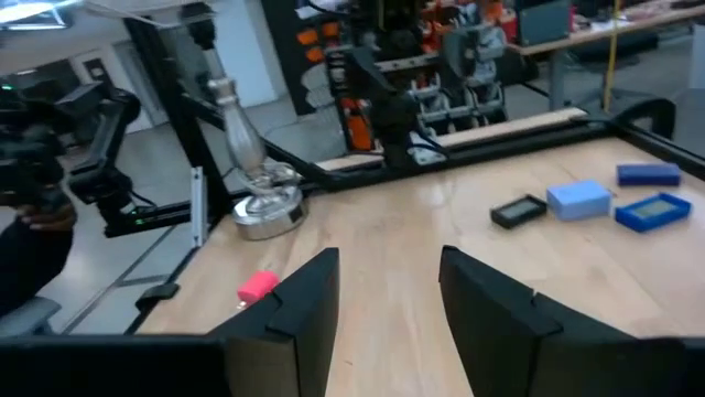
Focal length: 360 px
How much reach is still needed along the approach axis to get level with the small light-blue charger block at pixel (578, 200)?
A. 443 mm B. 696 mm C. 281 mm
C
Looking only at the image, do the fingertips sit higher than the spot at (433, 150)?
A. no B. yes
A
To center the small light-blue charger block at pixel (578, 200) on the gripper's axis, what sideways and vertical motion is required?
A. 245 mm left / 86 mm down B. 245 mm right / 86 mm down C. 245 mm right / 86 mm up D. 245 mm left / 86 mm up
B
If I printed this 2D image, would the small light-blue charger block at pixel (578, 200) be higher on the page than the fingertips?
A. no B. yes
B
